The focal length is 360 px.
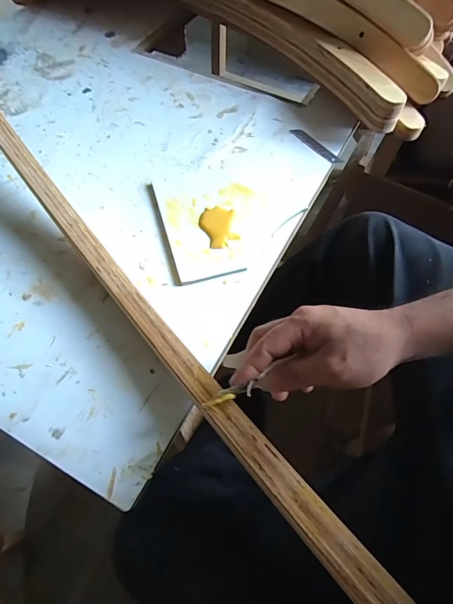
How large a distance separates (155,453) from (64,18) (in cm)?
92.7

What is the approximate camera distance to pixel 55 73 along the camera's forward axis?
67.6cm

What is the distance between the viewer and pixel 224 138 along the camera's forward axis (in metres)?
0.577

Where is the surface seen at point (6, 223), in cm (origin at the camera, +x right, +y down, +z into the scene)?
(-30.0, -10.7, 49.2)

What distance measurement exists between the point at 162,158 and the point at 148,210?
113mm

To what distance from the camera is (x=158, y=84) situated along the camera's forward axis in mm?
659

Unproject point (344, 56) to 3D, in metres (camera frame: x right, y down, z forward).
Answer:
(0.181, -0.377, 0.554)

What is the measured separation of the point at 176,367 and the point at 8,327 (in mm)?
217

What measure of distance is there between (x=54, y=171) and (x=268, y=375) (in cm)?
45.7

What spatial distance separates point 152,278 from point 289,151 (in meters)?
0.309

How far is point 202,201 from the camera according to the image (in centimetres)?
50.2

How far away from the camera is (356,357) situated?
269mm

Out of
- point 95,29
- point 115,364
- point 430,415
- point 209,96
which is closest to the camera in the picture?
point 430,415

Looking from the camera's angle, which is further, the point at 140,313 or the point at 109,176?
the point at 109,176

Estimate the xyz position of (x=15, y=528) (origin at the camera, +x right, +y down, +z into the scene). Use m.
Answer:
(-0.568, 0.611, 0.972)

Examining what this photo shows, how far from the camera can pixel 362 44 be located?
0.569 meters

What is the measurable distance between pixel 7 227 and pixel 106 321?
21.3 cm

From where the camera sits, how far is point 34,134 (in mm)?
586

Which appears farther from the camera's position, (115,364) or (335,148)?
(335,148)

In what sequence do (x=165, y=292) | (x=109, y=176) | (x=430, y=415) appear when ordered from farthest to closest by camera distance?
(x=109, y=176) → (x=165, y=292) → (x=430, y=415)

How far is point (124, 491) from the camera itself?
0.333 m

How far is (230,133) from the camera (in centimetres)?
58.2

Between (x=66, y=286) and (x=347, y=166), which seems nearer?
(x=66, y=286)
